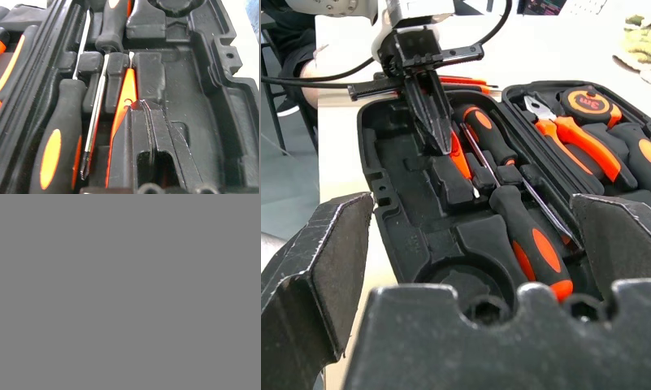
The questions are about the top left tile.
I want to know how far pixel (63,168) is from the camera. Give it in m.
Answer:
0.087
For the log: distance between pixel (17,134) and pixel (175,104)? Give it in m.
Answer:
0.105
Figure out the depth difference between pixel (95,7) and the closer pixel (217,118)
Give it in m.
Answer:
0.060
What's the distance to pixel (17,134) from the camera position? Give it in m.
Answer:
0.094
